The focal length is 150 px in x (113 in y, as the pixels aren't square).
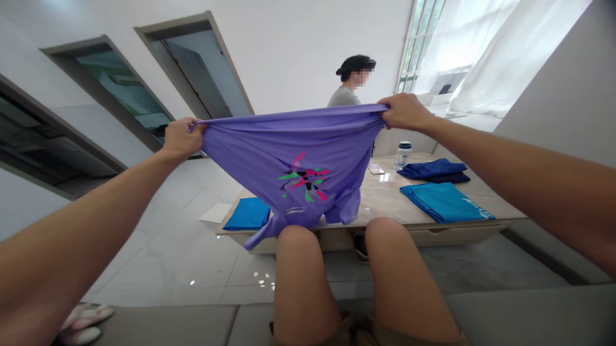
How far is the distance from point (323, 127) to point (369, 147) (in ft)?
0.517

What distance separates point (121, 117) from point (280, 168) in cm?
375.9

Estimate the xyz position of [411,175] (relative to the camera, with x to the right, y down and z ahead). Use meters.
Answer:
(0.603, 0.014, 0.851)

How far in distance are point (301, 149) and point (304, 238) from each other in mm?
319

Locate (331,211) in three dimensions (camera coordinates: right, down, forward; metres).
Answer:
(0.108, 0.214, 0.632)

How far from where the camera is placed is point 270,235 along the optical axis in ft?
1.682

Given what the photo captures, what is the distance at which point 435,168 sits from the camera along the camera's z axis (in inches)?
31.67

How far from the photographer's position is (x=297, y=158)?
43.0 centimetres

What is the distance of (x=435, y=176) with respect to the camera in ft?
2.573

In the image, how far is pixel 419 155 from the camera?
40.34 inches

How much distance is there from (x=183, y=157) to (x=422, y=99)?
2.461 meters

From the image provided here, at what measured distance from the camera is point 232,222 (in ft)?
2.294

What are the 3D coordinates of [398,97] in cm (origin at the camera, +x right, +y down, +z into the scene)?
(18.9, -20.6, 30.4)

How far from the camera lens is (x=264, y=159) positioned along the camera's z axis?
1.336 ft

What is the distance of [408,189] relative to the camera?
28.93 inches

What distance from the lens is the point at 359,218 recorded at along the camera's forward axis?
66.6 cm

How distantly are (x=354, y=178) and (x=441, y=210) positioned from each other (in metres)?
0.404
